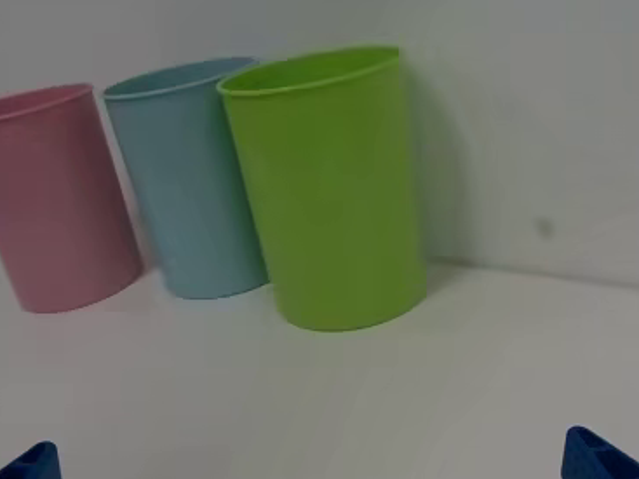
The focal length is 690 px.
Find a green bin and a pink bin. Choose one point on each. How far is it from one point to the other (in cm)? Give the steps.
Green bin: pixel (328, 169), depth ≈ 52.1 cm
Pink bin: pixel (49, 188), depth ≈ 67.3 cm
Gap in the image plane ≈ 27.0 cm
Depth gap = 67.3 - 52.1 = 15.2 cm
Straight-line distance = √(gap in the image plane² + depth gap²) = √(27.0² + 15.2²) = 31.0 cm
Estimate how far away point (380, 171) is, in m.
0.531
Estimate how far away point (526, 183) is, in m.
0.580
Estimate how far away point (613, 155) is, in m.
0.524
